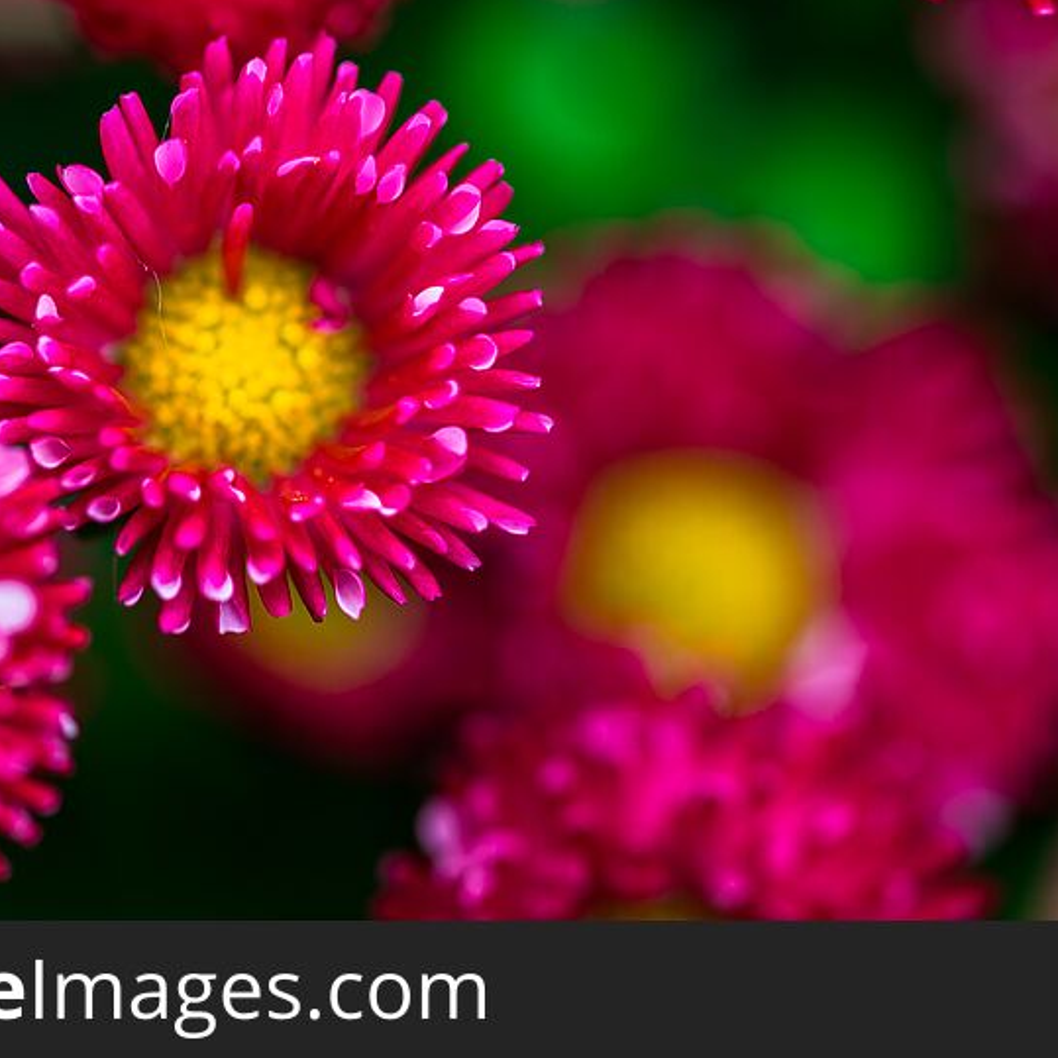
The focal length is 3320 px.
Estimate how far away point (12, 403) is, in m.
0.13
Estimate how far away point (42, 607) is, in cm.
13.5
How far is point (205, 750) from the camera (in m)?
0.20
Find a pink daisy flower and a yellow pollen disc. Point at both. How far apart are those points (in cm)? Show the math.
Pink daisy flower: pixel (801, 530), depth ≈ 20.4 cm
Yellow pollen disc: pixel (697, 568), depth ≈ 19.7 cm
Gap in the image plane ≈ 0.7 cm
Depth gap = 20.4 − 19.7 = 0.7 cm
Distance = √(gap in the image plane² + depth gap²) = √(0.7² + 0.7²) = 1.0 cm
